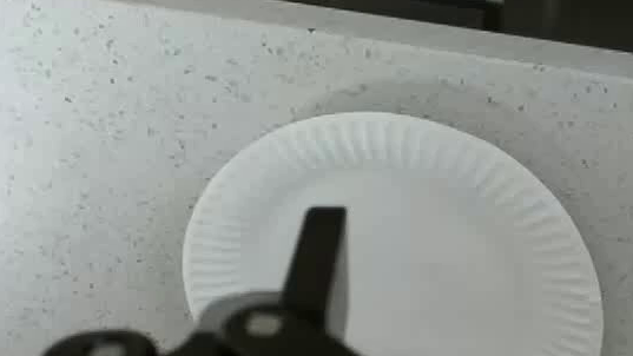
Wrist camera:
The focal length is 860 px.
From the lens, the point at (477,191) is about 0.413 m away.
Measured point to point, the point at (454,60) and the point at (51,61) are 0.215 m apart.
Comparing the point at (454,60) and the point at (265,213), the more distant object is the point at (265,213).
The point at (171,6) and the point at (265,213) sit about 0.117 m from each other.
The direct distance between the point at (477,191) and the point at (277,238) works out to 0.119 m.
